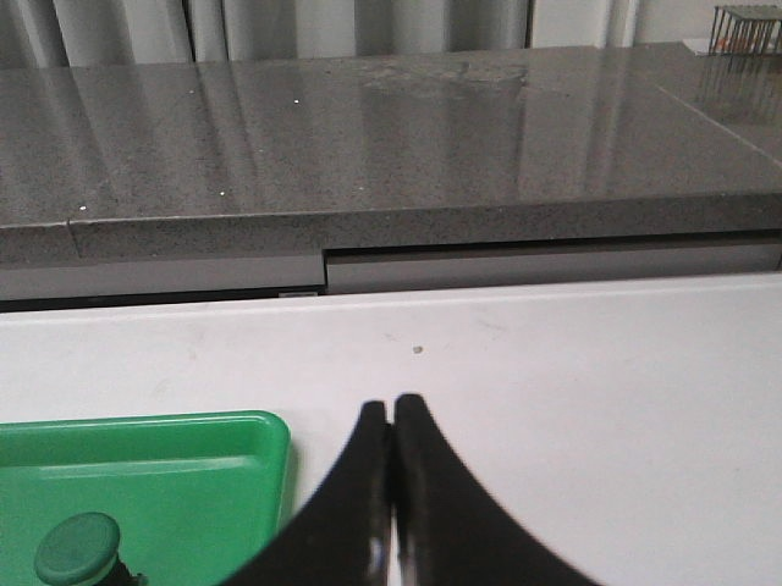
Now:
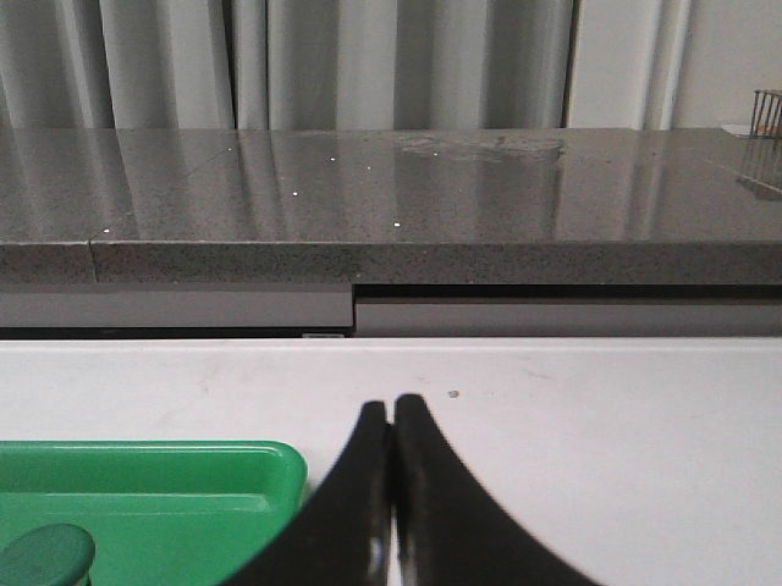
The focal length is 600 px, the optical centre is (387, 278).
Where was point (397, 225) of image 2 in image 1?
[362, 188]
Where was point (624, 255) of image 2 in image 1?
[571, 212]
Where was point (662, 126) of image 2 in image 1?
[625, 42]
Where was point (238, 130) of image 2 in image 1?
[197, 62]
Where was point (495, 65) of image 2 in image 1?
out of view
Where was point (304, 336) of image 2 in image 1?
[281, 296]
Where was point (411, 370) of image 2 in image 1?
[379, 327]
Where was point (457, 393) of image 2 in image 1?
[421, 349]
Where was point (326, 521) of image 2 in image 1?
on the gripper
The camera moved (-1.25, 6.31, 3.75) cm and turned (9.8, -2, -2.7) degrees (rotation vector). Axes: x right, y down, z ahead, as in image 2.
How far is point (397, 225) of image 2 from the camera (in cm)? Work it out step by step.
In image 1: (362, 188)
Lens distortion: small
Corrected for the turn = (362, 188) rotated by (-9.8, 2, 2.7) degrees = (385, 291)
Disparity in y = 291 - 225 = 66 px
Pixels from centre = 291 - 278 = 13 px
Depth = (focal length · move down - pixels from centre · move ahead) / disparity = (600 · 6.31 - 13 · 3.75) / 66 = (3786 - 48.75) / 66 = 3737.25 / 66 = 56.6 cm
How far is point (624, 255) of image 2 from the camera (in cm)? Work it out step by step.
In image 1: (571, 212)
Lens distortion: small
Corrected for the turn = (571, 212) rotated by (-9.8, 2, 2.7) degrees = (594, 324)
Disparity in y = 324 - 255 = 69 px
Pixels from centre = 324 - 278 = 46 px
Depth = (focal length · move down - pixels from centre · move ahead) / disparity = (600 · 6.31 - 46 · 3.75) / 69 = (3786 - 172.5) / 69 = 3613.5 / 69 = 52.4 cm
